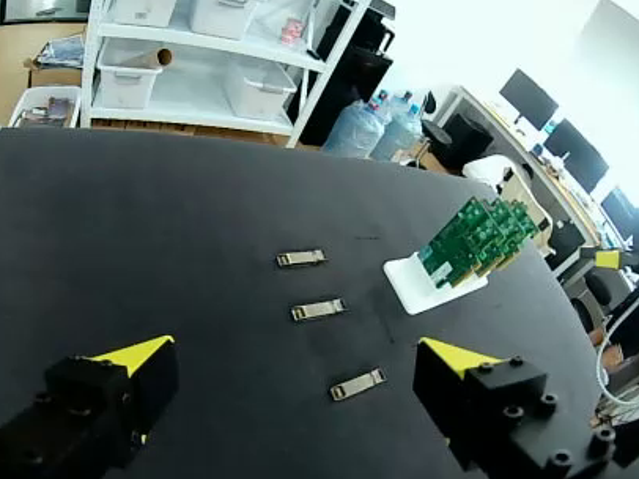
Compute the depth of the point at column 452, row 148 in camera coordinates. 281.6 cm
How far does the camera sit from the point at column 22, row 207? 23.0 cm
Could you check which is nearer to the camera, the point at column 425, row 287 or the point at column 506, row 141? the point at column 425, row 287
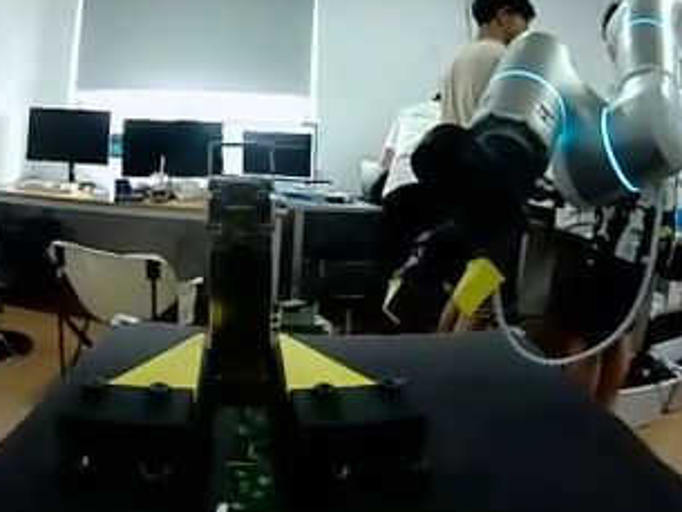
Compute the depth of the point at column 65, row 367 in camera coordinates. 181.1 cm
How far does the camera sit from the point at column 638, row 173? 43.1 cm
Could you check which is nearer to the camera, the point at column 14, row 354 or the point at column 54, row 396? the point at column 54, row 396
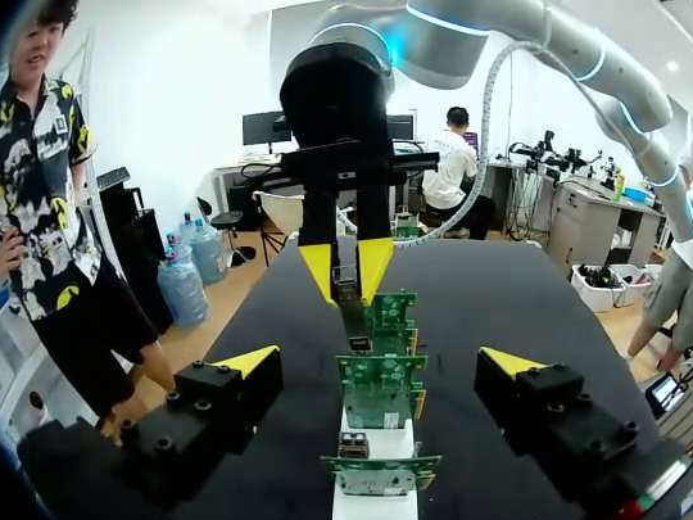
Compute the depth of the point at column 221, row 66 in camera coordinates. 208.0 cm
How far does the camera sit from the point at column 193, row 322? 148.4 cm
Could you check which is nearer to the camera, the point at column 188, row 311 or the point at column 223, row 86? the point at column 188, row 311
